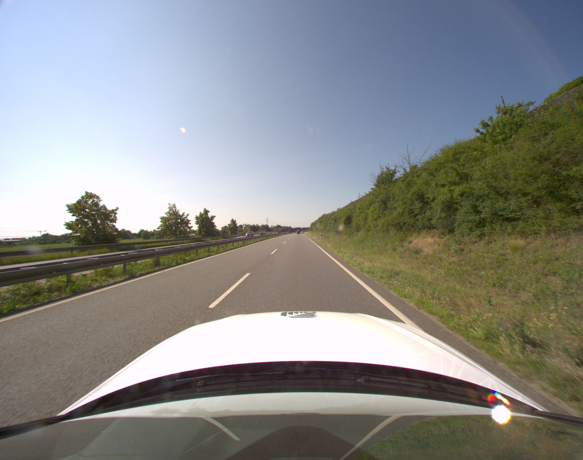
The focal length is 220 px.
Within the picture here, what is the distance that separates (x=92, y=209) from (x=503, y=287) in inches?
1230

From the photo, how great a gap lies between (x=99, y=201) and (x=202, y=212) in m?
30.2

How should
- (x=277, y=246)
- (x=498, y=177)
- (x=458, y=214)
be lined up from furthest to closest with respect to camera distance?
(x=277, y=246), (x=458, y=214), (x=498, y=177)

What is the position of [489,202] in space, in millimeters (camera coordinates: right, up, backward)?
(6647, 872, -7491)

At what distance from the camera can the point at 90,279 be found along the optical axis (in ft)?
24.4

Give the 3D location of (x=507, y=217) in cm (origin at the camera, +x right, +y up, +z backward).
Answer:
(713, 36, -732)

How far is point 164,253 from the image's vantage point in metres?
10.3

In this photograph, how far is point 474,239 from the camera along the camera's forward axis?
825 centimetres

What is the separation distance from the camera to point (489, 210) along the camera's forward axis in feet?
24.3

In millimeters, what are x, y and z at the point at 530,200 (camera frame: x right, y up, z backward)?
(7339, 882, -6831)

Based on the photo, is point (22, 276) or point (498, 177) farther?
point (498, 177)

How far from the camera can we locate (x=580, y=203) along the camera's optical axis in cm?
579

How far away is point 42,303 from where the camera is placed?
16.3ft

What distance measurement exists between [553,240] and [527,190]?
4.81 feet

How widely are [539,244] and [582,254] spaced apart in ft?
3.41

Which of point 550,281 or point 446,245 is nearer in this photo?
point 550,281

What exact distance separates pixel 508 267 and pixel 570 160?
3147mm

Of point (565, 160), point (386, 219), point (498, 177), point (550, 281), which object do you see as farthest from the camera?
point (386, 219)

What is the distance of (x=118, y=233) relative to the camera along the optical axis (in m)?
24.4

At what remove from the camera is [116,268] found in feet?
28.6

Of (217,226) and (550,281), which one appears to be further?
(217,226)

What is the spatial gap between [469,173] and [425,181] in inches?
83.4

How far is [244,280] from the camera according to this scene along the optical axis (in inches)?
264
